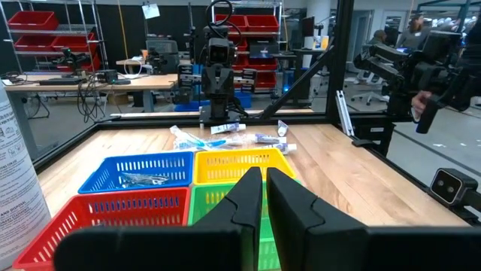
Seen from the wrist camera, the blue tray at (170,165) is offset from the fingertips by 5.5 inches left.
The left/right displacement of the green tray at (207,194) relative to the tool tip is 2.3 inches left.
To line the gripper up with the red tray at (151,207), it needs to move 5.2 inches left.
